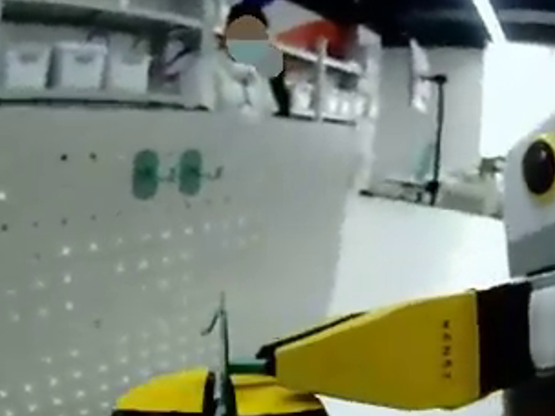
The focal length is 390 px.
The spot at x=238, y=274 lies at roughly 45.4 centimetres from the camera.
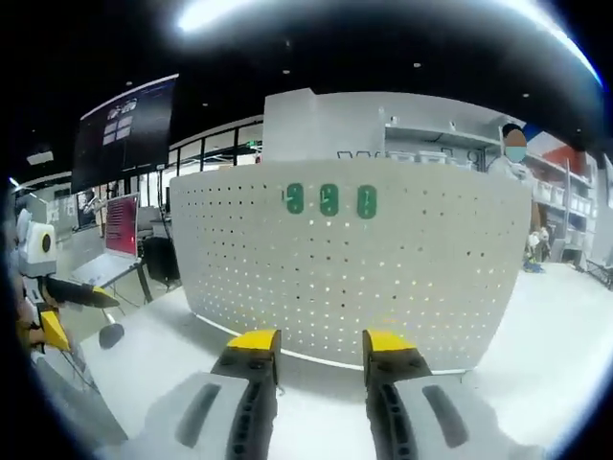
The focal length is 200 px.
The pegboard near x=364, y=259 lies at roughly 27.9 centimetres from the camera.
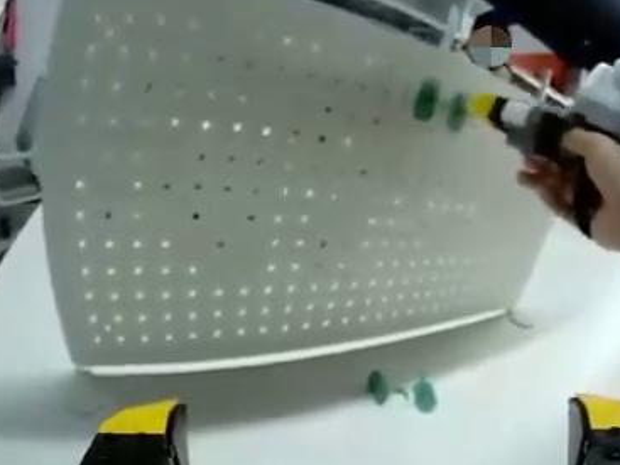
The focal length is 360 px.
The spot at x=600, y=136 lies at roughly 20.0 centimetres from the camera.
